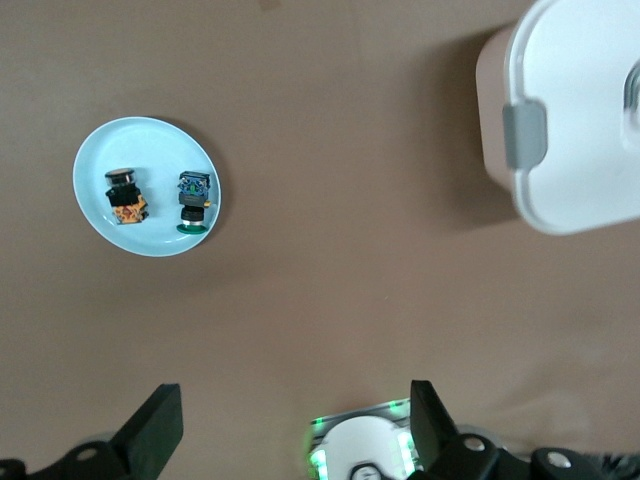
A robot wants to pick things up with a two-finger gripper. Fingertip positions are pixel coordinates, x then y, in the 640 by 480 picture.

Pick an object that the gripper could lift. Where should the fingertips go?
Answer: [[173, 217], [200, 249]]

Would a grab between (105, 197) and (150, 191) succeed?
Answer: Yes

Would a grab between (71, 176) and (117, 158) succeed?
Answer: No

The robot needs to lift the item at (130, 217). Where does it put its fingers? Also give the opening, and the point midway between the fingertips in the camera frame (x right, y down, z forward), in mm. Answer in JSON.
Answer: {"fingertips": [[102, 199], [154, 189]], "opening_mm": 72, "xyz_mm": [-257, -66, 509]}

